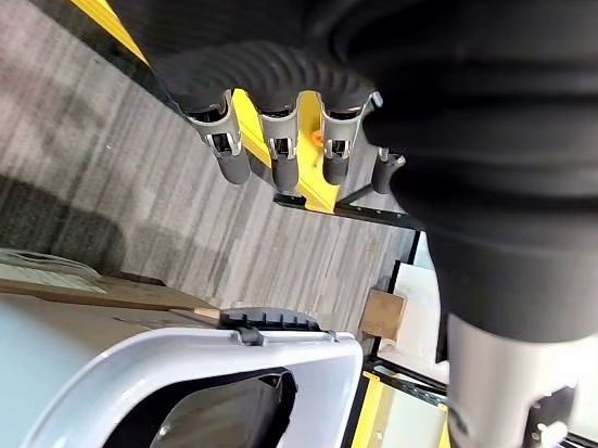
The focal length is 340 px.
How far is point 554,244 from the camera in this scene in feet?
0.160

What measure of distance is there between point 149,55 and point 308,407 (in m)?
0.466

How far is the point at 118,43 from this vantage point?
565 millimetres

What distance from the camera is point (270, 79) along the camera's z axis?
90mm

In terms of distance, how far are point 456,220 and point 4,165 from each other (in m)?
0.580

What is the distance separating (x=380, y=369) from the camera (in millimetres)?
1555

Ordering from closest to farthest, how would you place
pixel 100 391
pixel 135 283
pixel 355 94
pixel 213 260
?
pixel 355 94
pixel 100 391
pixel 135 283
pixel 213 260

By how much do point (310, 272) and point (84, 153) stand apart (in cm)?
77.4

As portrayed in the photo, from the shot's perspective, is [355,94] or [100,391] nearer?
[355,94]

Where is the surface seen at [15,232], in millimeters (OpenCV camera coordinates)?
(-387, 13, 473)

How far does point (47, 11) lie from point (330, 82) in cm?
57.5

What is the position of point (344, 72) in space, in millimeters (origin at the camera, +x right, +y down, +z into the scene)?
(9, -30, 72)

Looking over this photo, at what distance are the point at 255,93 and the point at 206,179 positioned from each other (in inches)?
26.19

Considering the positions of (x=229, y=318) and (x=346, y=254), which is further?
(x=346, y=254)

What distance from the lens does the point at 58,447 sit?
123 mm

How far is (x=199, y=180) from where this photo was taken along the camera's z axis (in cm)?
72.1

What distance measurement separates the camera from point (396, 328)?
62.57 inches

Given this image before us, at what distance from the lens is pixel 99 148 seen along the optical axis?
1.811 feet

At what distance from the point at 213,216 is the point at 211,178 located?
3.27 inches

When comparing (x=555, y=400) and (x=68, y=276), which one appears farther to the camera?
(x=68, y=276)

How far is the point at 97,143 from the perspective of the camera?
0.548 metres

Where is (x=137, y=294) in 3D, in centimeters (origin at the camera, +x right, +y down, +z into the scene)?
(-24.0, 10.6, 50.3)

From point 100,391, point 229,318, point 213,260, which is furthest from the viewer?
point 213,260
